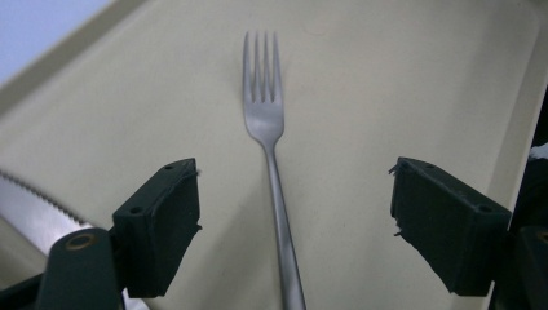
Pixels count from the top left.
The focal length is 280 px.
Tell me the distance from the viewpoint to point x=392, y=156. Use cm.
It's 17.8 cm away.

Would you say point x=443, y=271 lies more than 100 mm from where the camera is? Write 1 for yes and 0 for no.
0

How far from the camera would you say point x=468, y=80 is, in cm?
Approximately 20.9 cm.

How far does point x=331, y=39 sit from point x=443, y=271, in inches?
It comes to 6.7 in.

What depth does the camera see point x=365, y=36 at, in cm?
Around 20.8 cm.

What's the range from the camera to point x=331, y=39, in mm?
I'd estimate 202 mm.

